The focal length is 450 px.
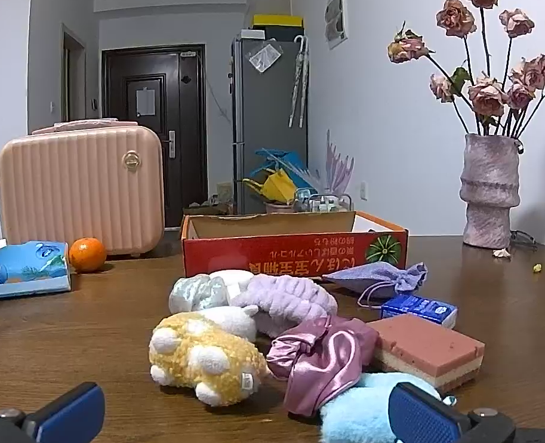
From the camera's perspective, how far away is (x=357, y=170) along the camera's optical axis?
91.67 inches

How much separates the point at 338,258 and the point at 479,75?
91.8 centimetres

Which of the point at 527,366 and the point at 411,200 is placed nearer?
the point at 527,366

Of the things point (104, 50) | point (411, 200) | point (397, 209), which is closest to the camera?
point (411, 200)

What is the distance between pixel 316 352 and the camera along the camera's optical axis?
316 millimetres

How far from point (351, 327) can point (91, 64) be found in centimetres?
473.5

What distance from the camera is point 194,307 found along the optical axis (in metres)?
0.458

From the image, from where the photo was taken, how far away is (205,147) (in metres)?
4.992

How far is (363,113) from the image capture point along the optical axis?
2.211m

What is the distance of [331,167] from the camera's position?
2790mm

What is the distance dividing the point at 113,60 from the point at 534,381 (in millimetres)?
5148

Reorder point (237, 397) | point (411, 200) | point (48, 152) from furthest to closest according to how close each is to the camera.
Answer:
1. point (411, 200)
2. point (48, 152)
3. point (237, 397)

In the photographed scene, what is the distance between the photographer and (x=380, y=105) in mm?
2000

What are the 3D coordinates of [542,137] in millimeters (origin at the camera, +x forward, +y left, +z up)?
(933, -657, 224)

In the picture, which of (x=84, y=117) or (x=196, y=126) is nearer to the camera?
(x=84, y=117)

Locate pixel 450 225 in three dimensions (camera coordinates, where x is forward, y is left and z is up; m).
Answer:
(1.434, -0.605, -0.003)

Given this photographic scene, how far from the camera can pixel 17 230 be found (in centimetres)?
71.2

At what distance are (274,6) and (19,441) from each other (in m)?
4.222

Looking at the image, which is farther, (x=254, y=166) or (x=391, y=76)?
(x=254, y=166)

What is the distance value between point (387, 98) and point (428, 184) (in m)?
0.527

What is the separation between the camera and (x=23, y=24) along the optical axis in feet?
8.067

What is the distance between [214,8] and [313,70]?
217.7 centimetres

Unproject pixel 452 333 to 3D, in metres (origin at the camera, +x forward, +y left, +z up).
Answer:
(0.375, -0.165, -0.098)
